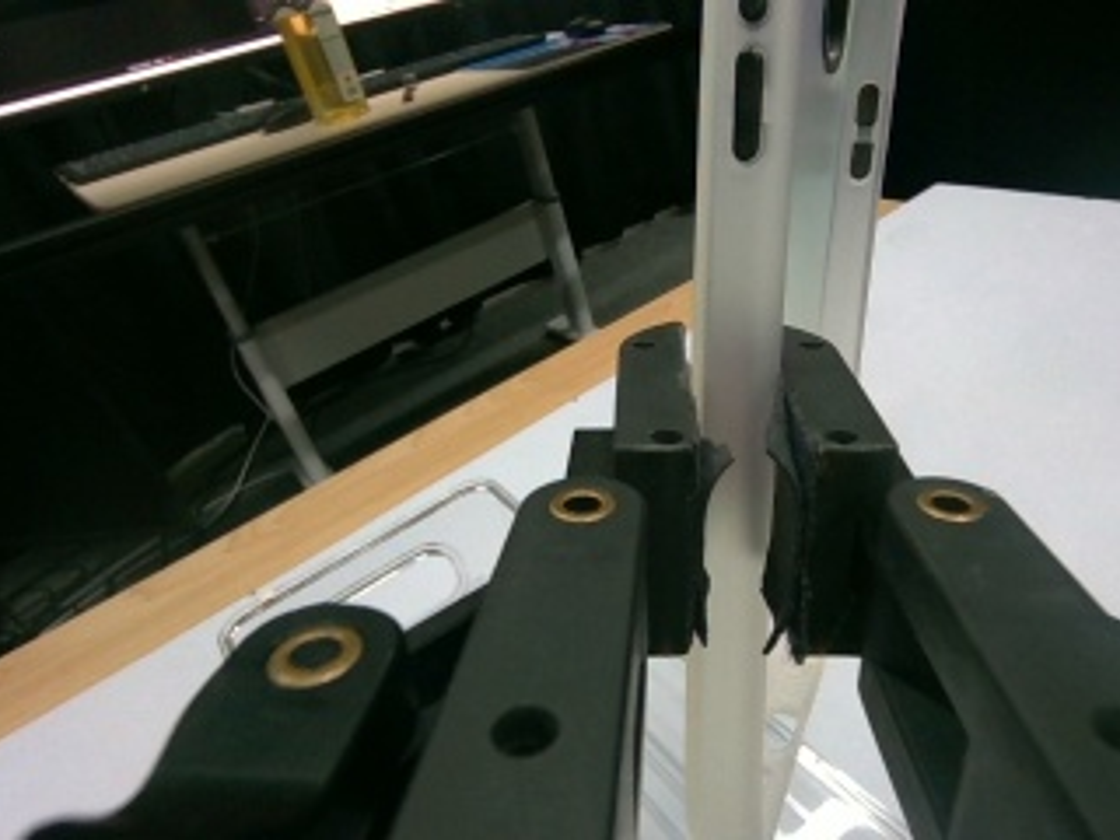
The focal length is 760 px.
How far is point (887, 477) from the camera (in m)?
0.085
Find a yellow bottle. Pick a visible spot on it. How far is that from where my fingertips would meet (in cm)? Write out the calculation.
Where the fingertips would meet: at (736, 434), depth ≈ 11.2 cm
Yellow bottle: at (316, 43), depth ≈ 109.0 cm
Ahead = object depth - fingertip depth = 109.0 - 11.2 = 97.8 cm
Right of the fingertips ≈ -51.9 cm
Down from the fingertips ≈ -54.7 cm
Distance = √(ahead² + right² + down²) = √(97.8² + (-51.9)² + (-54.7)²) = 123.5 cm
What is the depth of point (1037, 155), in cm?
100.4
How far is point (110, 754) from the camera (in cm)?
29.6
